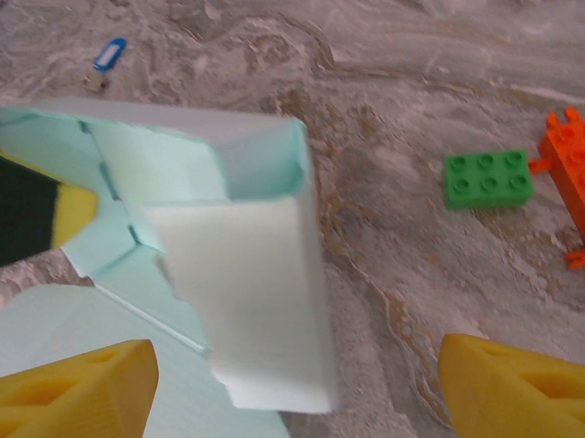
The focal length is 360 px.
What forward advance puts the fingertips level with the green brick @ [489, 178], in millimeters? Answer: 139 millimeters
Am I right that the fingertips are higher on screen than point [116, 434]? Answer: yes
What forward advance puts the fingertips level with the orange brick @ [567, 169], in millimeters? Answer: 135 millimeters
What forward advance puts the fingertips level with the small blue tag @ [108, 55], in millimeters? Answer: 357 millimeters
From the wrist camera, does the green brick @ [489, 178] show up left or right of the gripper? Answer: right
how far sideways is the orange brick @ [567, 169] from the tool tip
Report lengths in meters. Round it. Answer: 0.16 meters to the right
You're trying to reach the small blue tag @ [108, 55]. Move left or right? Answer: left
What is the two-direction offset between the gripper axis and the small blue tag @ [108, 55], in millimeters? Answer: 202 millimeters to the left; 70 millimeters up
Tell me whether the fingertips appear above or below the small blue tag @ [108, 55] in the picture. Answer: below
